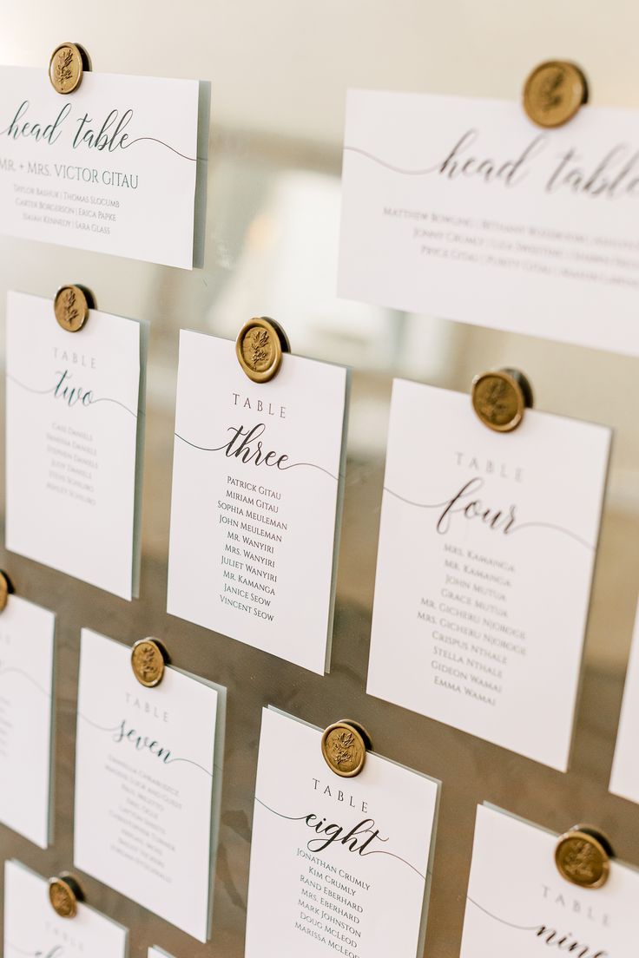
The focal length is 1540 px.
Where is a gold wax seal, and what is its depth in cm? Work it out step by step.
Position in the image: (555, 93)
Edges: (533, 121), (576, 65)
Size in the image = √((576 − 533)² + (121 − 65)²) = 71 px
Real size ≈ 2.8 cm
Depth = focal length × real size / size in the image = 1540 × 2.8 / 71 = 60.7 cm
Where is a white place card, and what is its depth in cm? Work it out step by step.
Position in the image: (486, 570)
Edges: (469, 397), (491, 739)
Size in the image = √((491 − 469)² + (739 − 397)²) = 343 px
Real size ≈ 14.8 cm
Depth = focal length × real size / size in the image = 1540 × 14.8 / 343 = 66.4 cm
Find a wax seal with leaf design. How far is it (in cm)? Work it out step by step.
Position in the image: (501, 398)
Edges: (497, 431), (505, 369)
Size in the image = √((505 − 497)² + (431 − 369)²) = 63 px
Real size ≈ 2.6 cm
Depth = focal length × real size / size in the image = 1540 × 2.6 / 63 = 63.6 cm
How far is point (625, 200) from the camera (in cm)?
60.4
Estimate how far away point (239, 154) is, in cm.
70.8
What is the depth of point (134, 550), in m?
0.800
